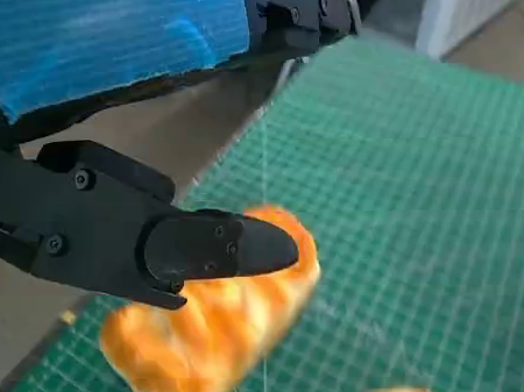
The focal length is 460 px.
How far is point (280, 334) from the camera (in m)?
0.234
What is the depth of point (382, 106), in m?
0.365
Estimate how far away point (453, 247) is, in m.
0.275
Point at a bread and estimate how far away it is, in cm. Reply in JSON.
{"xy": [183, 358], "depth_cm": 19.7}
